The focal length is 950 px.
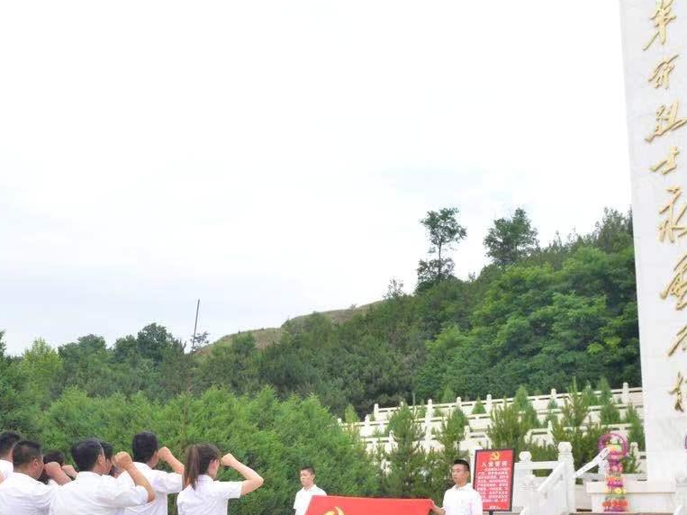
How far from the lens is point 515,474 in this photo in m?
16.0

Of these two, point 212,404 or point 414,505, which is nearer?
point 414,505

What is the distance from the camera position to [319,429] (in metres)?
25.6

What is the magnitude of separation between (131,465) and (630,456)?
16.2 m

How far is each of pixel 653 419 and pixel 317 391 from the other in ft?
106

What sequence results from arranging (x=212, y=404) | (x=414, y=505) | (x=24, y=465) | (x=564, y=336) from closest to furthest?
(x=24, y=465) < (x=414, y=505) < (x=212, y=404) < (x=564, y=336)

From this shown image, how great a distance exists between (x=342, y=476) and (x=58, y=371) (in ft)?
149

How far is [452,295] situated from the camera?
6565 cm

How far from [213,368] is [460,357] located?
16.6m

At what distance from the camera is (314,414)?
26.1m

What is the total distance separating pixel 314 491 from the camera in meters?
11.4

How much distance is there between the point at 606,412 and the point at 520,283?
21747 mm

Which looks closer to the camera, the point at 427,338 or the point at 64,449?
the point at 64,449

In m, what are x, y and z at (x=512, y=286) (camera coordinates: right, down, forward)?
(8.64, 1.59, 49.77)

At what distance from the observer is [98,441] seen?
220 inches

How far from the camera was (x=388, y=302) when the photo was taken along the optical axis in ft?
242

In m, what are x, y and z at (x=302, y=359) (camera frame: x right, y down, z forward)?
(-2.54, 6.36, 58.22)

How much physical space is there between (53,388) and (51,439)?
3593cm

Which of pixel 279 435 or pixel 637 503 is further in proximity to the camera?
pixel 279 435

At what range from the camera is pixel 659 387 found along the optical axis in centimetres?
1999

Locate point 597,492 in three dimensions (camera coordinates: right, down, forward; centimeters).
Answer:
(427, 398, 1617)

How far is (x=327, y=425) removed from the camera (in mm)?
26030

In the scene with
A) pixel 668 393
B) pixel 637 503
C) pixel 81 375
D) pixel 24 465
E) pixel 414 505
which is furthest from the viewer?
pixel 81 375
